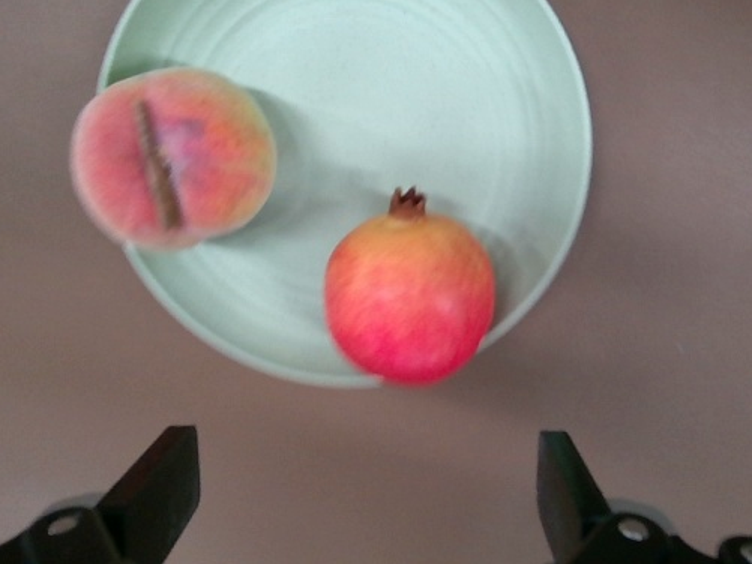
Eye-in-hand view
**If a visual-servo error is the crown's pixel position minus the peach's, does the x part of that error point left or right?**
Right.

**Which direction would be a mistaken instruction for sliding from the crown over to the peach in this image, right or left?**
Right.

